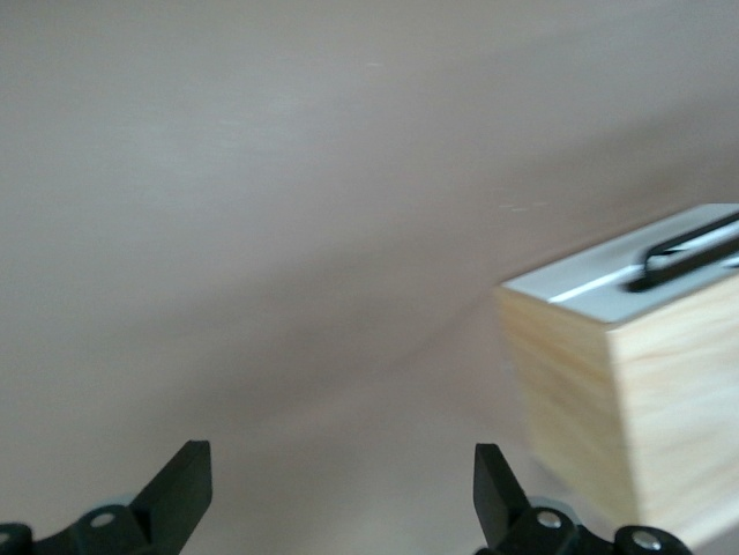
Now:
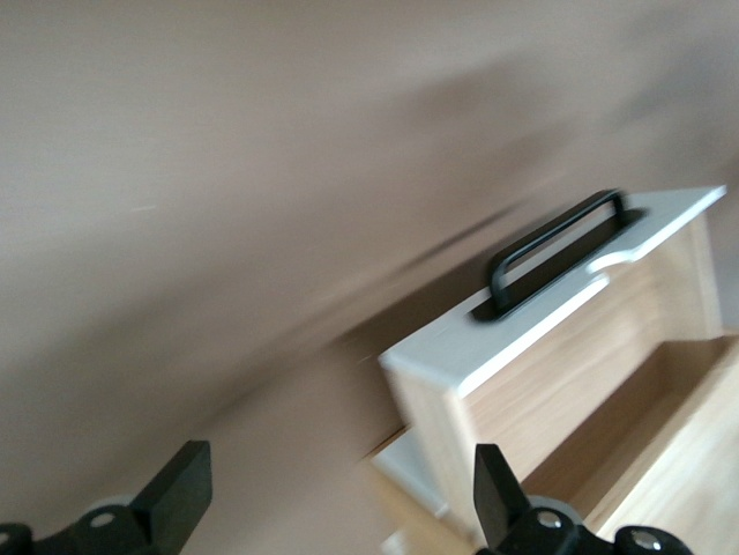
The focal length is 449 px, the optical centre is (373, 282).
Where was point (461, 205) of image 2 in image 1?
[608, 92]
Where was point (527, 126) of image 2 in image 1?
[685, 26]
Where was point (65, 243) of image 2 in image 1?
[331, 78]
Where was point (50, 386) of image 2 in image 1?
[312, 168]
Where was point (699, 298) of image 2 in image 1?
out of view
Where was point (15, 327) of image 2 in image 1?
[300, 126]
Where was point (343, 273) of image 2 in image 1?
[502, 131]
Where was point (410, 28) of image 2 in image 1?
out of view
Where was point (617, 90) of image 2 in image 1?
out of view
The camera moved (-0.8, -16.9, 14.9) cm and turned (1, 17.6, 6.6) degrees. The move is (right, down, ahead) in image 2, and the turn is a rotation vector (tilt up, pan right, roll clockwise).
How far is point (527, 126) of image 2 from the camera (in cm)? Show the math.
In image 1: (685, 26)
Lens distortion: small
Without the rotation = (685, 26) rotated by (-1, -17.6, -6.6) degrees = (485, 47)
Parallax in y = 47 - 126 = -79 px
Pixels from centre = 47 - 282 = -235 px
Depth = (focal length * move down - pixels from centre * move ahead) / parallax = (449 * (-16.9) - (-235) * 14.9) / (-79) = (-7588.1 - (-3501.5)) / (-79) = -4086.6 / (-79) = 51.7 cm
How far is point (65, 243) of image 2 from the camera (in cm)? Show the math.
In image 1: (331, 78)
Lens distortion: small
Without the rotation = (331, 78) rotated by (-1, -17.6, -6.6) degrees = (158, 85)
Parallax in y = 85 - 243 = -158 px
Pixels from centre = 85 - 282 = -197 px
Depth = (focal length * move down - pixels from centre * move ahead) / parallax = (449 * (-16.9) - (-197) * 14.9) / (-158) = (-7588.1 - (-2935.3)) / (-158) = -4652.8 / (-158) = 29.4 cm
